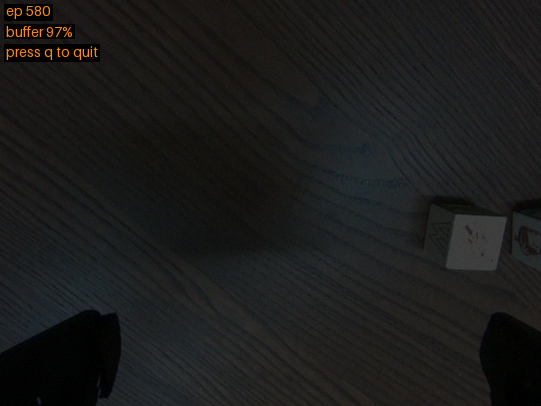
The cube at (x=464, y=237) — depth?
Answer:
roughly 19.2 centimeters
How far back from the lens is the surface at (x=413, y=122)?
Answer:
roughly 20.8 centimeters
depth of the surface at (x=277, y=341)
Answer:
roughly 23.3 centimeters
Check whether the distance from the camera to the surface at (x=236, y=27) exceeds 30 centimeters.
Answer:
no
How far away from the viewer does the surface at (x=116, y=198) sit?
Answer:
roughly 20.8 centimeters
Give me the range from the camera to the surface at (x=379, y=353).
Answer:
roughly 23.9 centimeters
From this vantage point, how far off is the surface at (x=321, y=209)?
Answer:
roughly 21.6 centimeters
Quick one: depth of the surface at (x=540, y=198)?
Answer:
roughly 22.2 centimeters
